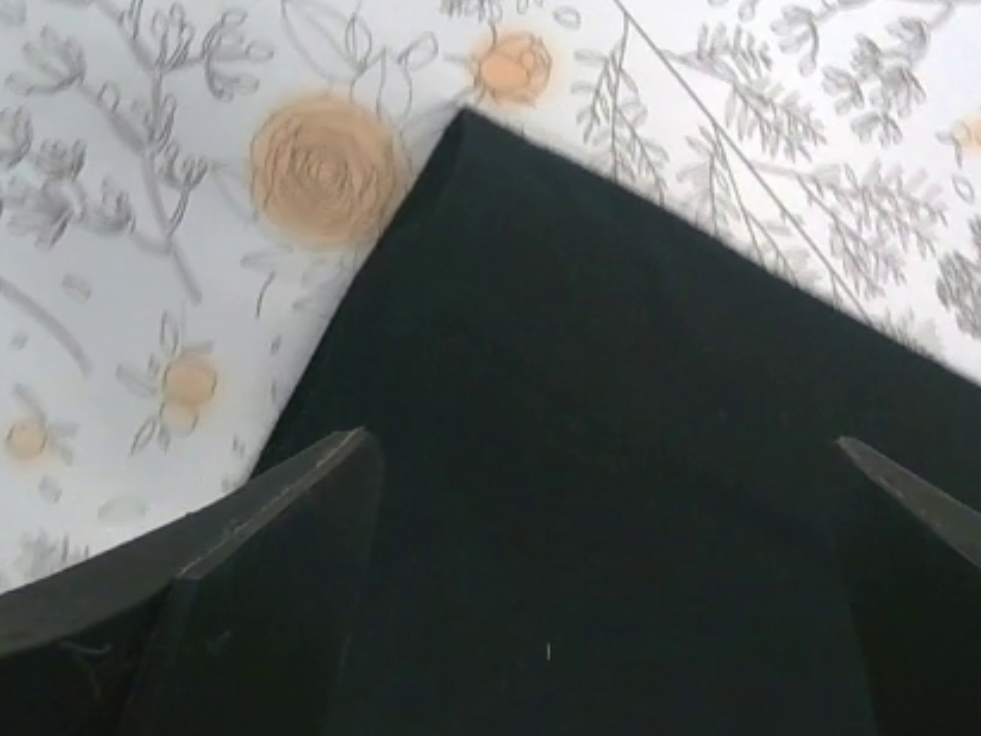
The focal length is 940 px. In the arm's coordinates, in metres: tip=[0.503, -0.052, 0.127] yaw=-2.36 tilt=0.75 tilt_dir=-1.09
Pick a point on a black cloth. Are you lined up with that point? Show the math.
Black cloth: at (603, 703)
Spot straight below the gripper: (487, 341)
Error right in the image: about 0.036 m
Error up in the image: about -0.116 m
Image right, in the arm's axes = (cos(yaw), sin(yaw)) = (cos(-2.36), sin(-2.36)) = (-0.710, -0.704)
Image up, in the arm's axes = (-sin(yaw), cos(yaw)) = (0.704, -0.710)
Move = error right * image right + error up * image up = 0.036 * (-0.710, -0.704) + (-0.116) * (0.704, -0.710) = (-0.107, 0.057) m
New position = tip + move = (0.503, -0.052) + (-0.107, 0.057) = (0.396, 0.005) m
Length of the move = sqrt((-0.107)^2 + 0.057^2) = 0.121 m
Lined up (within 0.02 m)? 0.121 >= 0.02, so no
